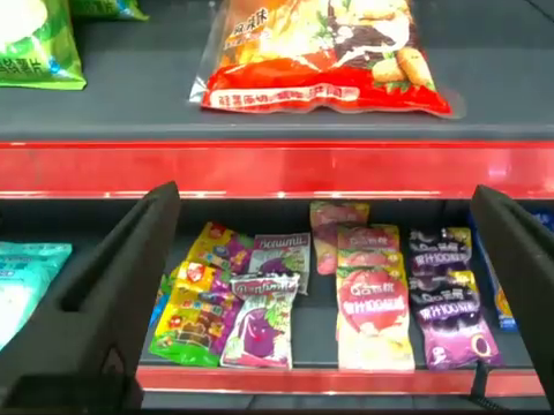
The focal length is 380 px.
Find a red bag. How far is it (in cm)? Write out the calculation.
Pixel: (323, 52)
Edge pixels: (213, 53), (426, 58)
Size in the image = √((426 − 213)² + (58 − 53)²) = 213 px
Real size ≈ 15.2 cm
Depth = focal length × real size / size in the image = 380 × 15.2 / 213 = 27.1 cm
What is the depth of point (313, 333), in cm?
59.1
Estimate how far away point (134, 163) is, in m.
0.261
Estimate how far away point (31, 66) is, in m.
0.299
